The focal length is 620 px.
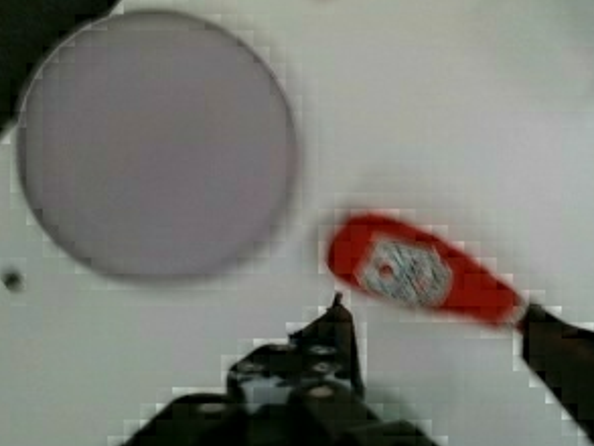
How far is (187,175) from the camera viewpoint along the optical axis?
0.53 metres

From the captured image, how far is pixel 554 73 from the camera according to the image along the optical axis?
0.56m

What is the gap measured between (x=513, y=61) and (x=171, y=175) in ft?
1.05

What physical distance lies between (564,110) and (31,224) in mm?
482

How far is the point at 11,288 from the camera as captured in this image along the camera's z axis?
21.68 inches

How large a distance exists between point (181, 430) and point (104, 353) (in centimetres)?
48.9

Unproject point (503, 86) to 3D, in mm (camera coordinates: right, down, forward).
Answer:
(187, -124, 559)

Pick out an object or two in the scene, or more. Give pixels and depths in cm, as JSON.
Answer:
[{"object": "plate", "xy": [157, 142], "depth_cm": 52.1}]

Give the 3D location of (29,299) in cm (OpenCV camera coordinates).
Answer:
(-23.1, 6.6, 55.1)

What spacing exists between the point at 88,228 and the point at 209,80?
161 millimetres

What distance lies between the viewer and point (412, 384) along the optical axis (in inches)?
22.19

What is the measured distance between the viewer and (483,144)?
0.56 meters

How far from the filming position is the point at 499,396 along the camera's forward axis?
0.57 metres

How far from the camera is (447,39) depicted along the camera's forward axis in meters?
0.56

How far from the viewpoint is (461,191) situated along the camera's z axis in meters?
0.56
